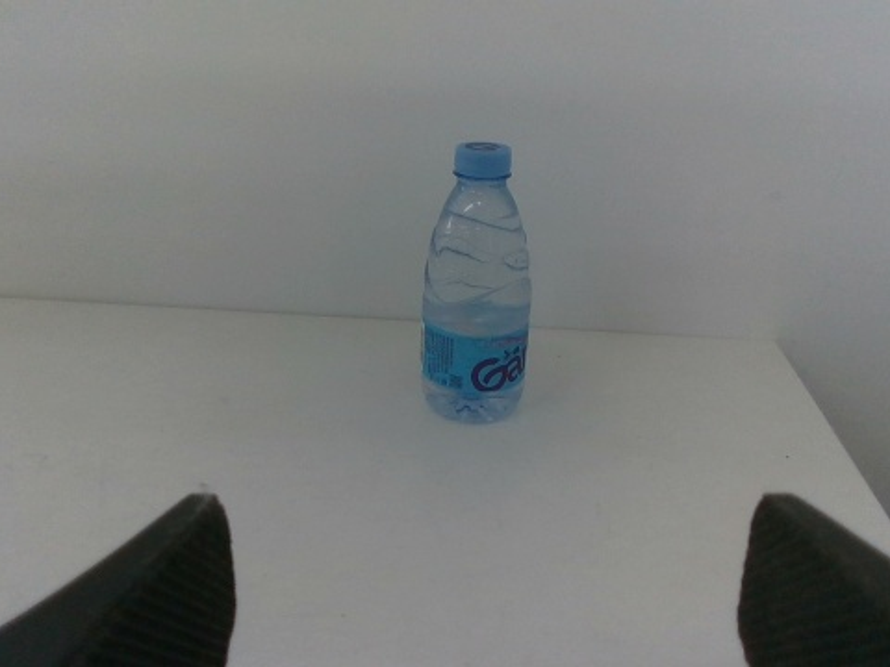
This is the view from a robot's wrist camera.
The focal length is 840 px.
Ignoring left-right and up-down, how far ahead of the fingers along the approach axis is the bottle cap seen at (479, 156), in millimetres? approx. 373 millimetres
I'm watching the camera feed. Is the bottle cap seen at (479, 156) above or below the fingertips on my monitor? above
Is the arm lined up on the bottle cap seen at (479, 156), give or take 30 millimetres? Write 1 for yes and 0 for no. 1
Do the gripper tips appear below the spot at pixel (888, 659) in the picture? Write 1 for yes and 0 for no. 0
